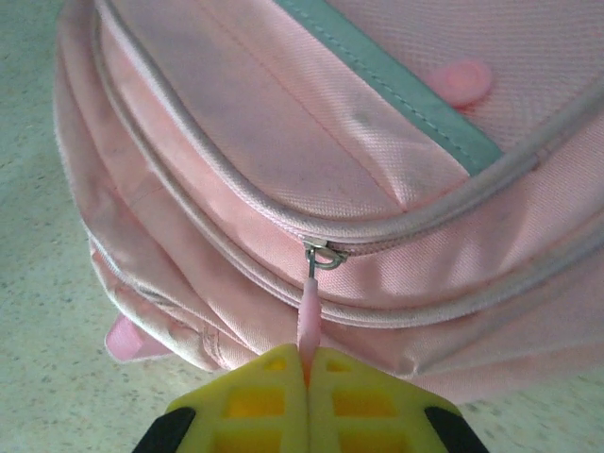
**In three-dimensional space, how far apart are point (415, 322) and point (177, 195)?**
10.6 cm.

**Depth to point (515, 318), please.**
13.6 cm.

**What's the distance to point (415, 322) from the camera position?**
12.8 cm.

**Camera-to-point (151, 297) range?**
16.0 cm.

